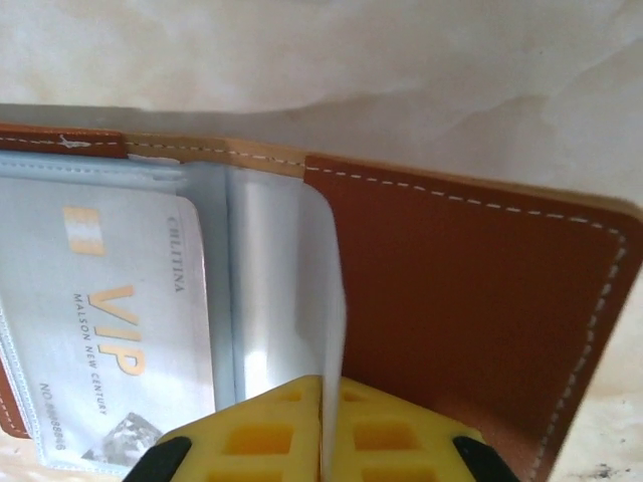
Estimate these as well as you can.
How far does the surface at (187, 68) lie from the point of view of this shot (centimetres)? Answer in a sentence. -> I'd estimate 8.7 centimeters.
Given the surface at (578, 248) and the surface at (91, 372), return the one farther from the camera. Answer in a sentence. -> The surface at (91, 372) is more distant.
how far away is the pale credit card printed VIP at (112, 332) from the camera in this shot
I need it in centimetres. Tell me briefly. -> Maybe 9.7 centimeters.
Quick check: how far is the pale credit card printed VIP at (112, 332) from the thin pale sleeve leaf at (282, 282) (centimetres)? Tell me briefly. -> Roughly 4.4 centimeters in a straight line.
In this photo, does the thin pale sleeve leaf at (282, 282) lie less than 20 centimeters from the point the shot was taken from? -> yes
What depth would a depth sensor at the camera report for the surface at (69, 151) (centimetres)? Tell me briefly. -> Roughly 8.8 centimeters from the viewpoint.
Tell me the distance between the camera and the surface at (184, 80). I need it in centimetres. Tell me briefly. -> Depth: 8.8 centimeters.
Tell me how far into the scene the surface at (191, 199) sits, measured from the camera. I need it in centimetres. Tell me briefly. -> Looks like 8.4 centimeters.
